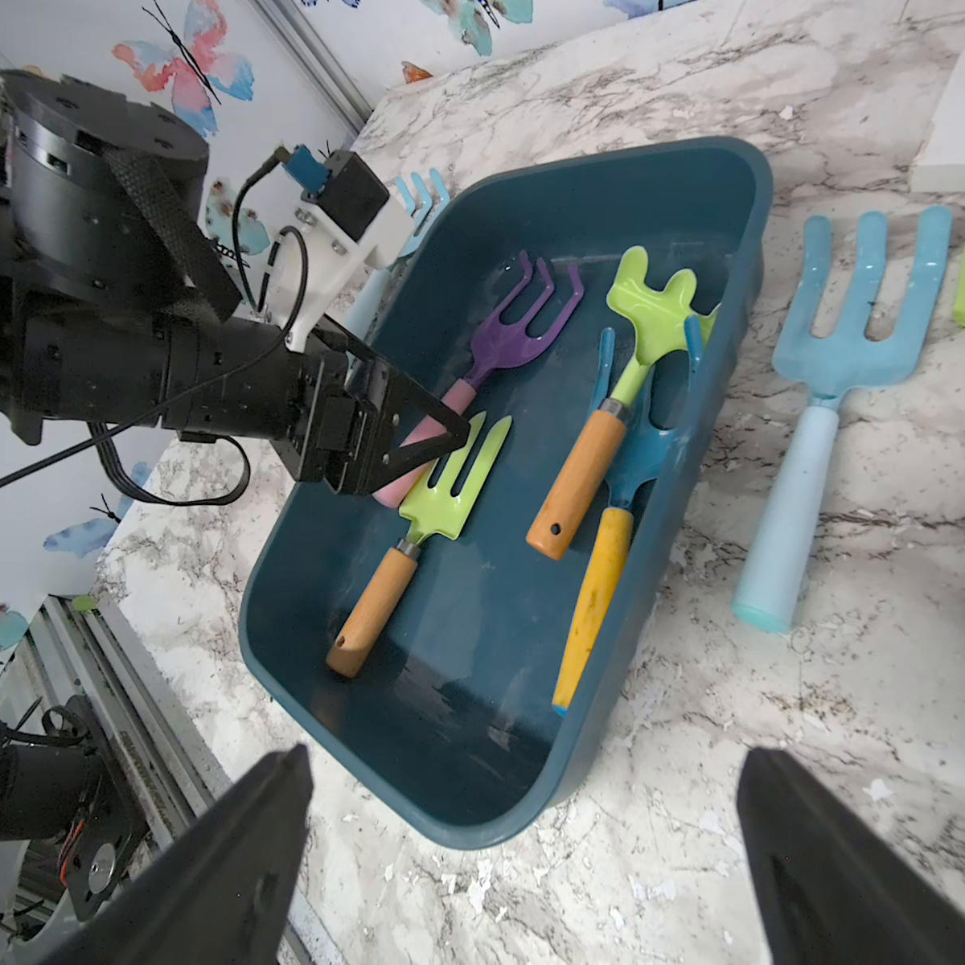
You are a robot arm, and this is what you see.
the pink handle at (x=517, y=325) distance from lens (m)	0.39
